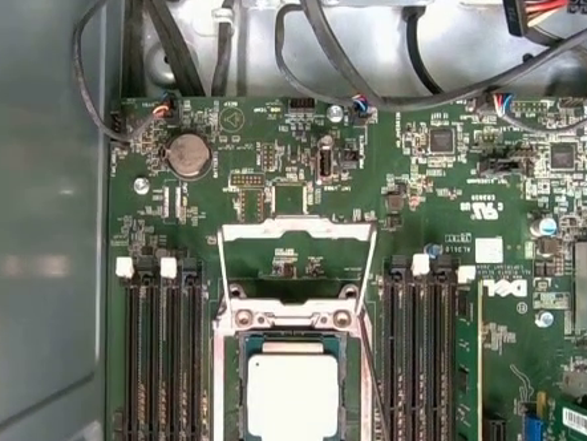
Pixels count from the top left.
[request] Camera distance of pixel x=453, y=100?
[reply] 25.7 centimeters.
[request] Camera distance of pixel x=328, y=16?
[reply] 28.3 centimeters.
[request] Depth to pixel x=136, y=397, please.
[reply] 24.3 centimeters.
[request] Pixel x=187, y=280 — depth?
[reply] 24.0 centimeters.
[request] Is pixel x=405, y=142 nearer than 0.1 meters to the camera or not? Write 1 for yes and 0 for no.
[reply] 0
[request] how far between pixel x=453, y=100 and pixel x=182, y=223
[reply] 14.2 centimeters.
